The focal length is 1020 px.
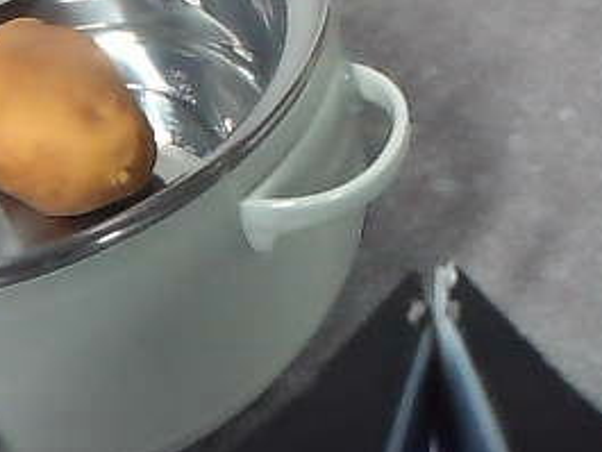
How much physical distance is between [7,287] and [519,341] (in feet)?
0.702

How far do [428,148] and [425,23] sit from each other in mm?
94

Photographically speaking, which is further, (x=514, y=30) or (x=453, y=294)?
(x=514, y=30)

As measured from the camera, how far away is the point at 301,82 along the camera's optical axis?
33.3 centimetres

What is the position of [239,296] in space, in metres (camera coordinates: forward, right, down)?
(0.346, -0.020, 0.023)

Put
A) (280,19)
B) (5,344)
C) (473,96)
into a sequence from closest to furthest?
(5,344)
(280,19)
(473,96)

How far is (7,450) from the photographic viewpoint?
349 millimetres

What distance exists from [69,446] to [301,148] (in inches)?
4.75

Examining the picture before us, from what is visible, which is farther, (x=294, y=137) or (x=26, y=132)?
(x=26, y=132)

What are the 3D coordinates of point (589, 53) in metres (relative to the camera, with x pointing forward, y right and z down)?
(0.516, 0.150, -0.089)

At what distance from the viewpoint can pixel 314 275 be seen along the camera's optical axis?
380 mm

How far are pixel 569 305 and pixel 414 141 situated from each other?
11.7 centimetres

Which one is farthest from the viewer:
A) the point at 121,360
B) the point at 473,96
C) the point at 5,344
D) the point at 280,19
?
the point at 473,96

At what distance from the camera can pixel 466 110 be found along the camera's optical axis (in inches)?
19.73

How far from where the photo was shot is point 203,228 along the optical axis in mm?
317

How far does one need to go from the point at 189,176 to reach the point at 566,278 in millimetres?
194

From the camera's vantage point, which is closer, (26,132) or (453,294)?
(453,294)

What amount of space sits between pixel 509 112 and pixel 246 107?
0.136 m

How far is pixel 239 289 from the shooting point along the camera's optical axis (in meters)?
0.345

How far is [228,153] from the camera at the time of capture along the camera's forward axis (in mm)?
314

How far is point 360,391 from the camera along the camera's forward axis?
97 millimetres

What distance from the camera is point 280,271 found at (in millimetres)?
357

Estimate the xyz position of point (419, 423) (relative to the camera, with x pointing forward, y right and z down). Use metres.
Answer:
(0.111, 0.013, 0.021)
